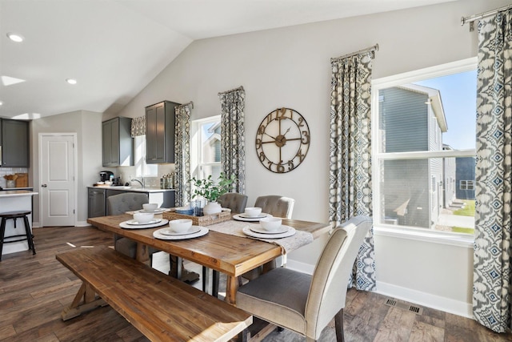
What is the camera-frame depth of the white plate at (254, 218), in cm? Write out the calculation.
Opposite edges: (232, 217), (271, 216)
True size parallel to the image plane ≈ 34.2 cm
Size in pixels = √((271 − 232)² + (217 − 216)²) = 39 px
Focal length ≈ 260 px
Distance from the camera = focal length × true size ÷ size in pixels = 260 × 34.2 ÷ 39 = 228.0 cm
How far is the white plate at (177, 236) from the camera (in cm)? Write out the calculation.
Opposite edges: (152, 235), (209, 231)
True size parallel to the image plane ≈ 37.0 cm
Size in pixels = √((209 − 152)² + (235 − 231)²) = 57 px
Distance from the camera = focal length × true size ÷ size in pixels = 260 × 37.0 ÷ 57 = 168.8 cm
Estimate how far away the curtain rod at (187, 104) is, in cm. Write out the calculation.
Opposite edges: (179, 104), (193, 108)
True size parallel to the image plane ≈ 26.3 cm
Size in pixels = √((193 − 179)² + (108 − 104)²) = 15 px
Distance from the camera = focal length × true size ÷ size in pixels = 260 × 26.3 ÷ 15 = 455.9 cm
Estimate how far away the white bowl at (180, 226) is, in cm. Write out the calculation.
Opposite edges: (168, 225), (192, 225)
True size parallel to the image plane ≈ 15.4 cm
Size in pixels = 192 − 168 = 24 px
Distance from the camera = focal length × true size ÷ size in pixels = 260 × 15.4 ÷ 24 = 166.8 cm
